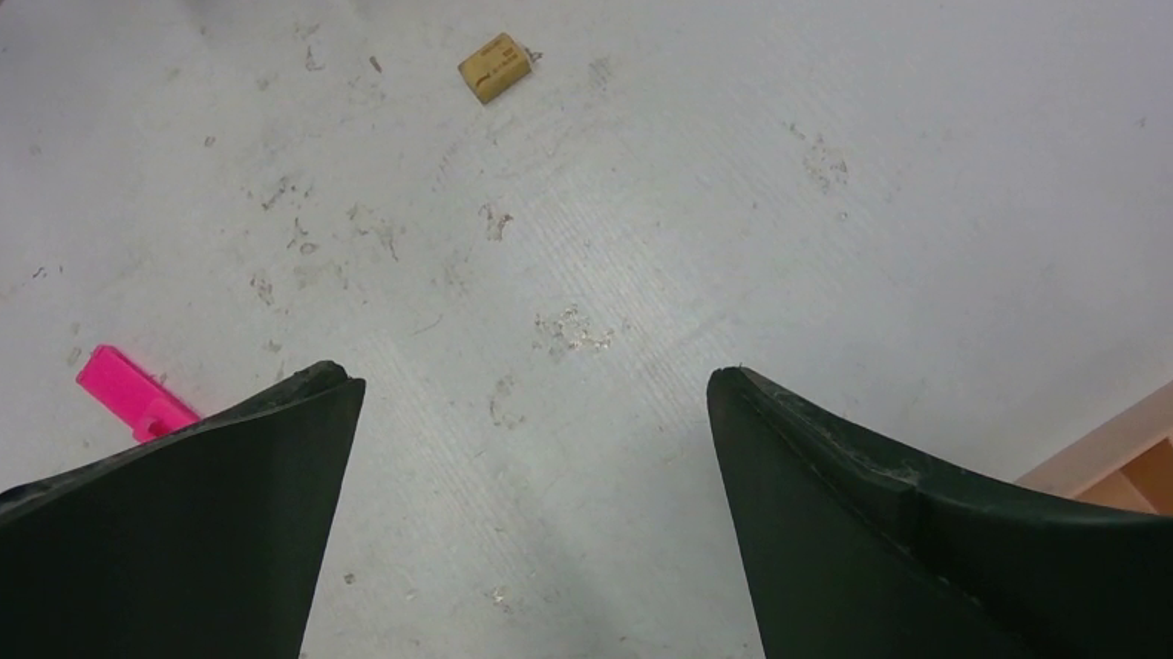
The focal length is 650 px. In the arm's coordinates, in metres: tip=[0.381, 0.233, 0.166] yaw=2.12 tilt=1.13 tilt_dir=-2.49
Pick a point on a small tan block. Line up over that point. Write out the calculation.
Small tan block: at (498, 66)
Going straight down, the gripper lands at: (602, 423)
Error right in the image ≈ -0.048 m
Error up in the image ≈ 0.183 m
Image right, in the arm's axes = (cos(yaw), sin(yaw)) = (cos(2.12), sin(2.12)) = (-0.522, 0.853)
Image up, in the arm's axes = (-sin(yaw), cos(yaw)) = (-0.853, -0.522)
Move = error right * image right + error up * image up = -0.048 * (-0.522, 0.853) + 0.183 * (-0.853, -0.522) = (-0.131, -0.136) m
Target = tip + move = (0.381, 0.233) + (-0.131, -0.136) = (0.250, 0.097) m
Distance to move = sqrt((-0.131)^2 + (-0.136)^2) = 0.189 m
Lined up before the move (within 0.02 m)? 0.189 >= 0.02, so no
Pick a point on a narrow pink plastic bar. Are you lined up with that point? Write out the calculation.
Narrow pink plastic bar: at (113, 377)
Going straight down, the gripper lands at: (602, 423)
Error right in the image ≈ -0.266 m
Error up in the image ≈ 0.025 m
Image right, in the arm's axes = (cos(yaw), sin(yaw)) = (cos(2.12), sin(2.12)) = (-0.522, 0.853)
Image up, in the arm's axes = (-sin(yaw), cos(yaw)) = (-0.853, -0.522)
Move = error right * image right + error up * image up = -0.266 * (-0.522, 0.853) + 0.025 * (-0.853, -0.522) = (0.118, -0.240) m
Target = tip + move = (0.381, 0.233) + (0.118, -0.240) = (0.499, -0.007) m
Distance to move = sqrt(0.118^2 + (-0.240)^2) = 0.267 m
Lined up (within 0.02 m)? 0.267 >= 0.02, so no
